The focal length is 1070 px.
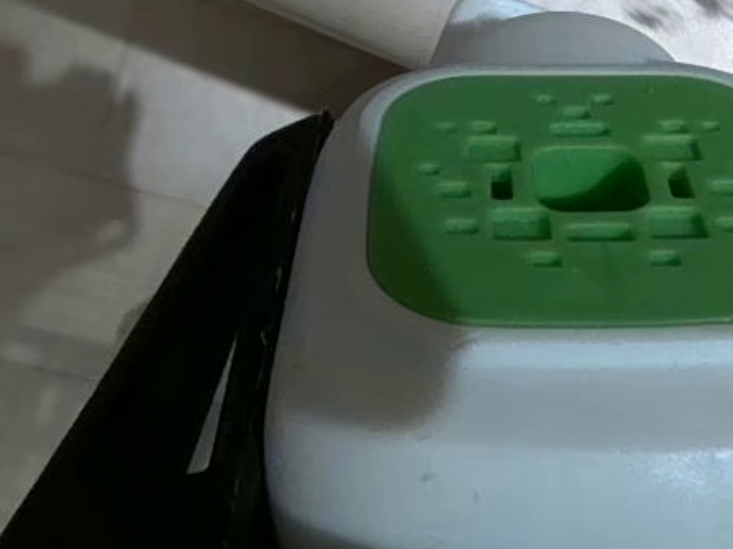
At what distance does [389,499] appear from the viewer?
71 mm

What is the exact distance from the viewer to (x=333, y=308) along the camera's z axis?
7.8 centimetres

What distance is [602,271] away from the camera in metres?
0.076

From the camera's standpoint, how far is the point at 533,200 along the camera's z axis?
0.270 ft

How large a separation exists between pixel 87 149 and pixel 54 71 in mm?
81

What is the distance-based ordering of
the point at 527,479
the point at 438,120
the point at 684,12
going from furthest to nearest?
the point at 684,12 > the point at 438,120 > the point at 527,479

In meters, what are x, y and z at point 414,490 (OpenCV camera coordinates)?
(0.003, 0.014, 0.070)

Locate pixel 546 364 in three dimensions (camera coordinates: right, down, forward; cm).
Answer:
(1.2, 0.6, 7.1)

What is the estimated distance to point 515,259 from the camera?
0.077 metres

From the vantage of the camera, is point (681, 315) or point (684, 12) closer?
point (681, 315)

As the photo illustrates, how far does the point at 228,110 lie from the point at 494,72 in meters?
0.998

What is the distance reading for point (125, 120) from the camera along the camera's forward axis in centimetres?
106.5

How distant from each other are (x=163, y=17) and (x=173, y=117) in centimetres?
9.8

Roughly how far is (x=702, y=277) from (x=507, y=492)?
0.021 meters

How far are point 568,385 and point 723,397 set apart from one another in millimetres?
10

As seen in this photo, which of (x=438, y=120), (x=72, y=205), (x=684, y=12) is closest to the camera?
(x=438, y=120)

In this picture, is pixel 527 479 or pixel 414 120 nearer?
pixel 527 479

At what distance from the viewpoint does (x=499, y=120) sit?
8.9cm

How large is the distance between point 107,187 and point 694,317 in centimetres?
104.8

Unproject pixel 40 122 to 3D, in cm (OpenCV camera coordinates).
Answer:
(-31.2, -14.9, 105.6)

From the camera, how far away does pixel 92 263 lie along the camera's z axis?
1.095 meters

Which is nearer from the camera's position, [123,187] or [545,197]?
[545,197]

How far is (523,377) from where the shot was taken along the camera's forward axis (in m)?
0.071
